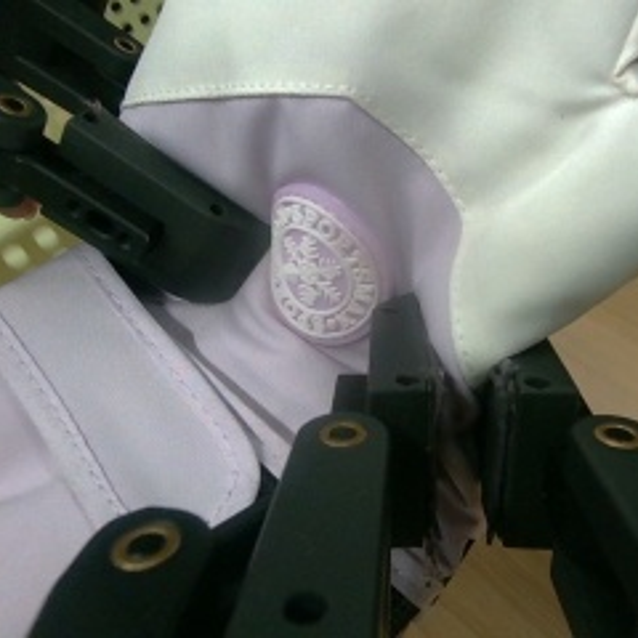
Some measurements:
[request] In this image, is the round embossed white badge narrower than 2 inches?
[reply] yes
